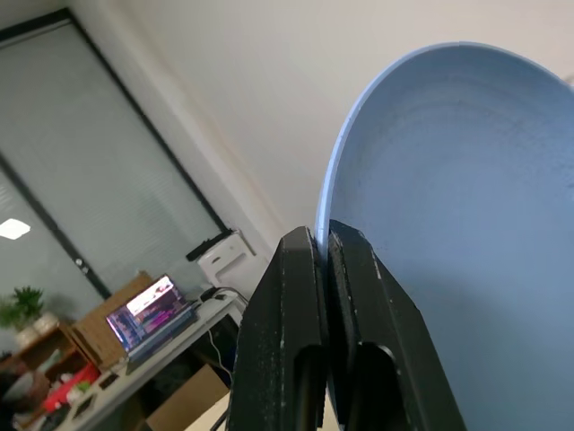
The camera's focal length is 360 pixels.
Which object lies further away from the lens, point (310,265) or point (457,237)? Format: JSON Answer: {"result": "point (457,237)"}
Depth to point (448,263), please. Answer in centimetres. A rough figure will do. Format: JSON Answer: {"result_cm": 13}
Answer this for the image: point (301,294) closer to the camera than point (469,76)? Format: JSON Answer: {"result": true}
